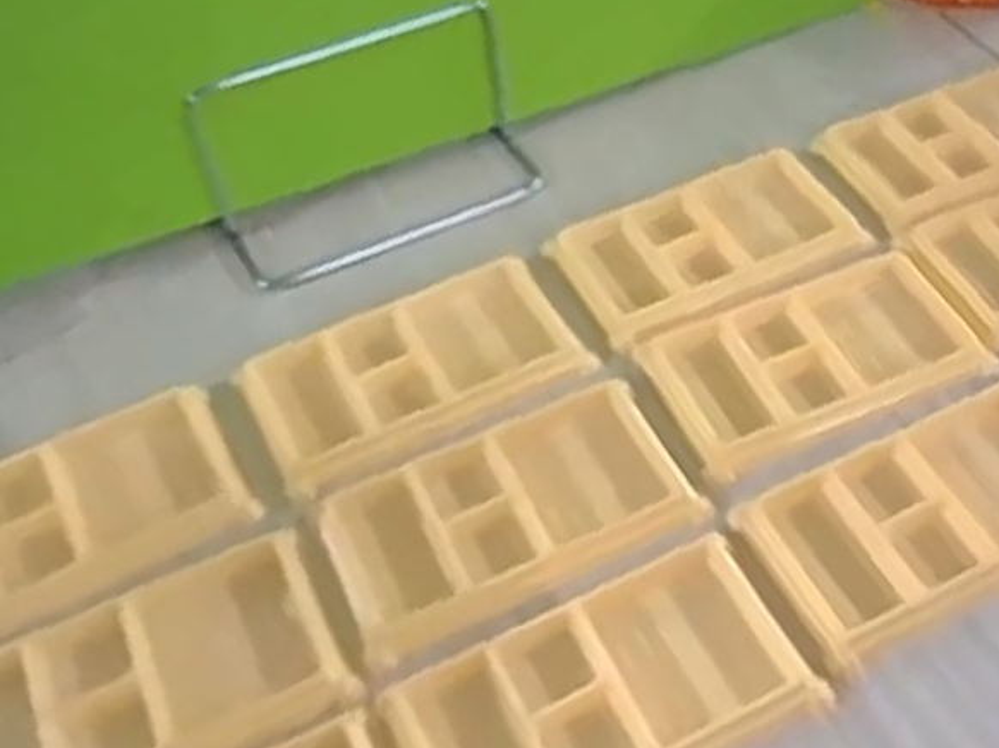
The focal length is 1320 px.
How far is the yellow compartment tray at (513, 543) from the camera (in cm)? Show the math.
Edge pixels: (343, 593), (659, 439)
True size ≈ 14.0 cm
Size in pixels = √((659 - 343)² + (593 - 439)²) = 352 px
Depth = focal length × true size / size in pixels = 1320 × 14.0 / 352 = 52.5 cm
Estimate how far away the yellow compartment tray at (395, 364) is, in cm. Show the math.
Edge pixels: (264, 436), (552, 305)
True size ≈ 13.9 cm
Size in pixels = √((552 - 264)² + (436 - 305)²) = 316 px
Depth = focal length × true size / size in pixels = 1320 × 13.9 / 316 = 58.1 cm
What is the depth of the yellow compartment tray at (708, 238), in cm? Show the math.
Edge pixels: (579, 296), (829, 192)
True size ≈ 12.9 cm
Size in pixels = √((829 - 579)² + (296 - 192)²) = 271 px
Depth = focal length × true size / size in pixels = 1320 × 12.9 / 271 = 62.8 cm
